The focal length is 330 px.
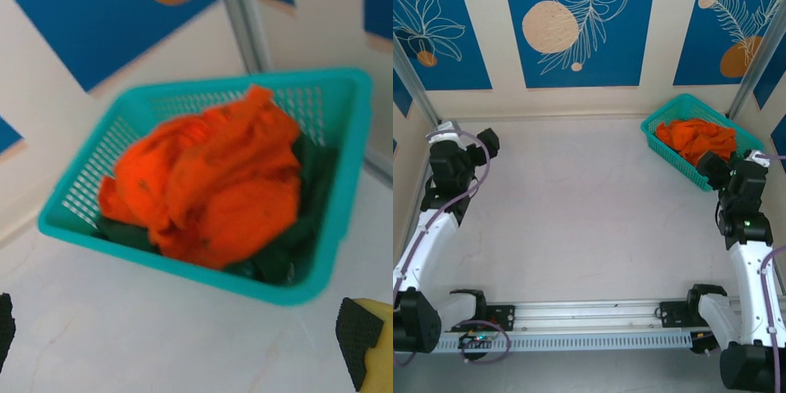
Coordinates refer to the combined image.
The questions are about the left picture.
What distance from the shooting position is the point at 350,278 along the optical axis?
34.2 cm

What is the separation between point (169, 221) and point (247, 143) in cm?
11.7

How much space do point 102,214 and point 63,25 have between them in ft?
0.877

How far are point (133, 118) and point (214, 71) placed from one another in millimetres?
174

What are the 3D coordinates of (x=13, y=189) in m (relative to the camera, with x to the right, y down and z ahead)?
(-0.321, -0.012, 0.559)

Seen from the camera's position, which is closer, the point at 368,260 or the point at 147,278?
the point at 368,260

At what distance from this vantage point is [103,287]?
44.5 centimetres

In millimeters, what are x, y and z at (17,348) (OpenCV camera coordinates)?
(-247, 210, 441)

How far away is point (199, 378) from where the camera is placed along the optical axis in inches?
13.35

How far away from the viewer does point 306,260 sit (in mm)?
330

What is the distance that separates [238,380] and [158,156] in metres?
0.253

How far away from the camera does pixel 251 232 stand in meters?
0.327

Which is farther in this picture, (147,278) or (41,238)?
(41,238)

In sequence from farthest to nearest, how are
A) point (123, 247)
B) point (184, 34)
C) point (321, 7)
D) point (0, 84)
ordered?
point (184, 34), point (0, 84), point (321, 7), point (123, 247)

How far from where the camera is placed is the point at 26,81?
464 millimetres

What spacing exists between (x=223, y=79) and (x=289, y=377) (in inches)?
13.66

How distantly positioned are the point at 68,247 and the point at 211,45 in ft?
1.327

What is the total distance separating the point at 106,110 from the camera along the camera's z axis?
0.544 metres

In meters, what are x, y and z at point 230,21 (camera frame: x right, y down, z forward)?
(0.055, -0.283, 0.540)

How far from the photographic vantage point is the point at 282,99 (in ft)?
1.371

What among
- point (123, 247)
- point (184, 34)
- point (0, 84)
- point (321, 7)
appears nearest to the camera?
point (123, 247)

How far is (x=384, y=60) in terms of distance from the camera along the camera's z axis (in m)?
0.353

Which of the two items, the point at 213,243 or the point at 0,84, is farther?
the point at 0,84
